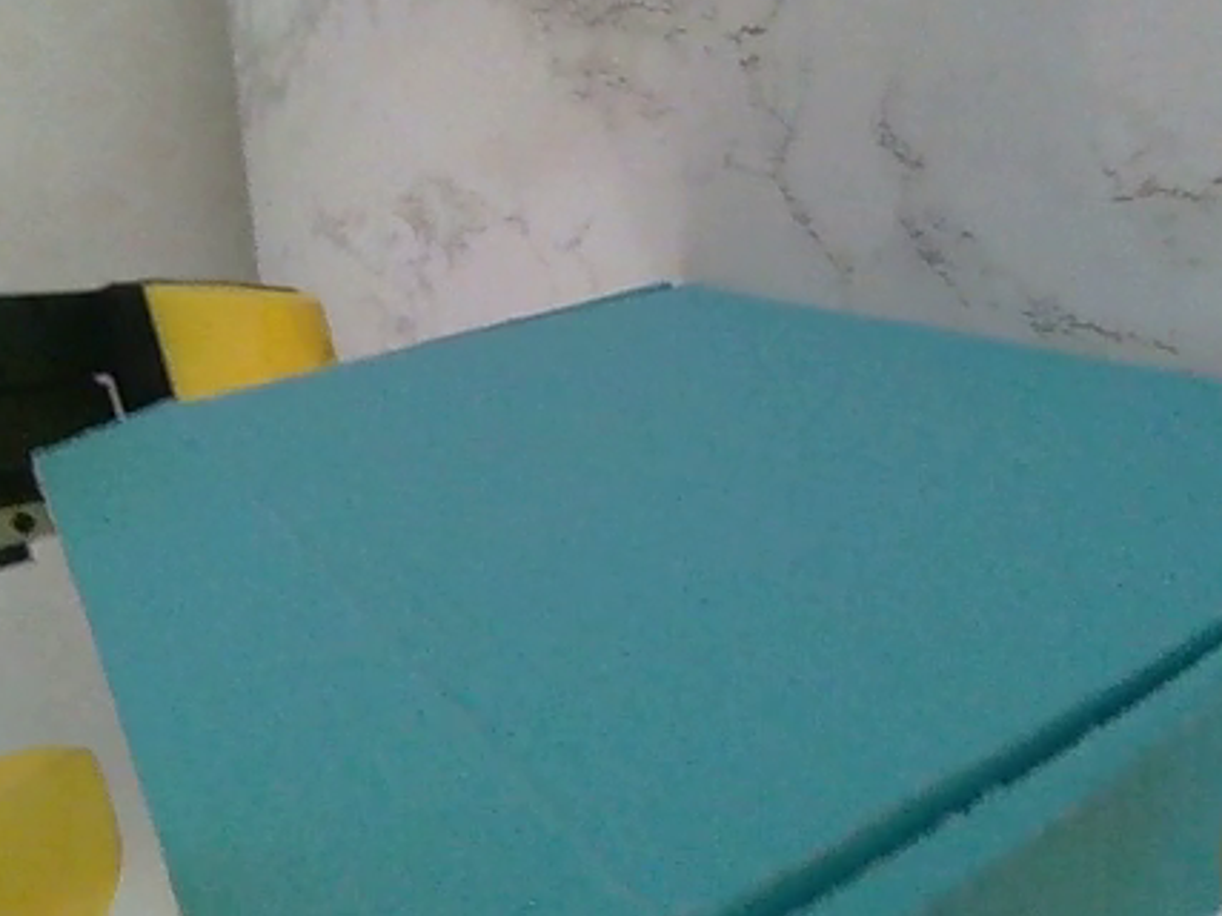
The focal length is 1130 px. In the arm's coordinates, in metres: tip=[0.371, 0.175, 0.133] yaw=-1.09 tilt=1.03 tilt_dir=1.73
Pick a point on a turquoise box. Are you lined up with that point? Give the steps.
Turquoise box: pixel (653, 668)
Going straight down, the gripper lands at: (670, 810)
Error right in the image ≈ -0.014 m
Error up in the image ≈ 0.006 m
Image right, in the arm's axes = (cos(yaw), sin(yaw)) = (cos(-1.09), sin(-1.09)) = (0.462, -0.887)
Image up, in the arm's axes = (-sin(yaw), cos(yaw)) = (0.887, 0.462)
Move = error right * image right + error up * image up = -0.014 * (0.462, -0.887) + 0.006 * (0.887, 0.462) = (-0.001, 0.015) m
New position = tip + move = (0.371, 0.175) + (-0.001, 0.015) = (0.370, 0.190) m
Length of the move = sqrt((-0.001)^2 + 0.015^2) = 0.015 m
Lined up (within 0.02 m)? 0.015 < 0.02, so yes
